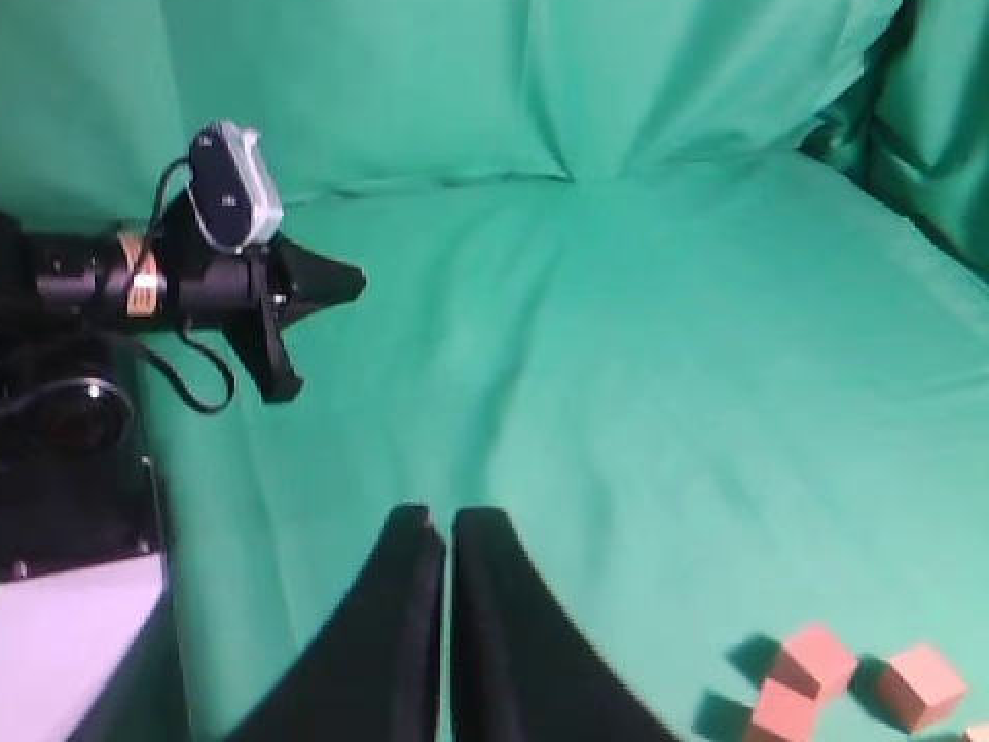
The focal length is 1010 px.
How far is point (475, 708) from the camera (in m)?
0.087
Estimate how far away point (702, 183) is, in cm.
107.3
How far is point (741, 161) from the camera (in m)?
1.123
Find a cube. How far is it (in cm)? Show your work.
Pixel: (924, 689)
Opposite edges: (890, 708), (950, 665)
Size in the image = √((950 − 890)² + (708 − 665)²) = 74 px
Real size ≈ 4.1 cm
Distance = focal length × real size / size in the image = 1010 × 4.1 / 74 = 56.0 cm
